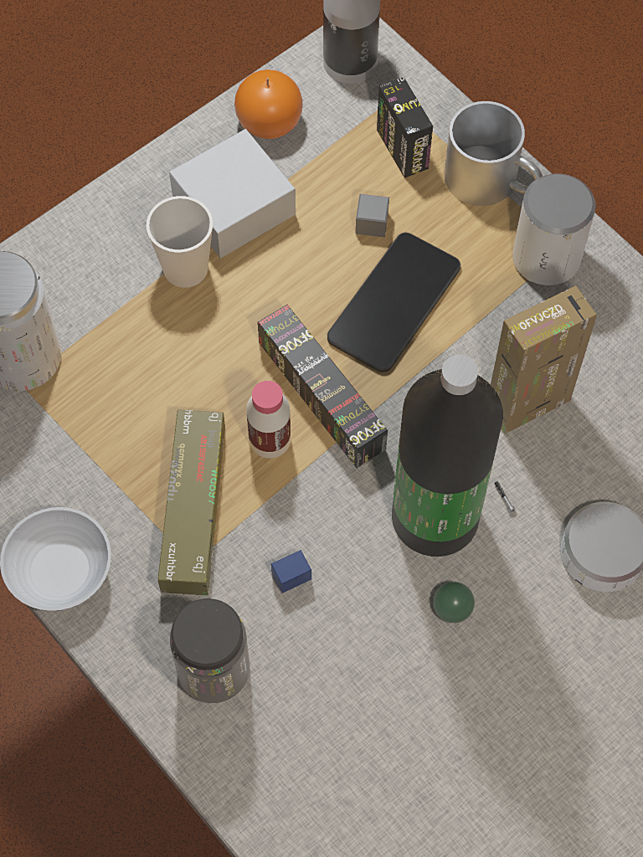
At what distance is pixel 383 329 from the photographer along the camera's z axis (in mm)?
1720

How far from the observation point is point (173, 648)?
1.475 metres

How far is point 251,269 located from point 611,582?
51.4 centimetres

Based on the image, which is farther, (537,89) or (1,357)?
(537,89)

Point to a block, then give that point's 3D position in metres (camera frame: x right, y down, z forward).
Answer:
(291, 571), at (-0.029, 0.138, 1.581)

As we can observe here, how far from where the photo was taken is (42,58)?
3017 mm

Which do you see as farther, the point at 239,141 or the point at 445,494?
the point at 239,141

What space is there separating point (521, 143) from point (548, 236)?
0.130 meters

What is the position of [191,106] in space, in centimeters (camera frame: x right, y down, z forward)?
(-23.7, -58.6, 297.0)

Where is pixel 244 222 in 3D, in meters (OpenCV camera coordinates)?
(-0.082, -0.220, 1.737)

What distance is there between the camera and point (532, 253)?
1.704 m

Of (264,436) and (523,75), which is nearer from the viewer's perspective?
(264,436)

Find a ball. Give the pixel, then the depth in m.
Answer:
(454, 602), 1.555 m

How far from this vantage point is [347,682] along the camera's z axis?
1.561m

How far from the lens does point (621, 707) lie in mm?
1551

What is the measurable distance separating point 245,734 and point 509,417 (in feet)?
1.346

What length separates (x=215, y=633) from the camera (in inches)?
57.60

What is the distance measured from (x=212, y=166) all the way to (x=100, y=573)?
46.6cm

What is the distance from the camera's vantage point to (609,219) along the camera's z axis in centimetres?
286.6
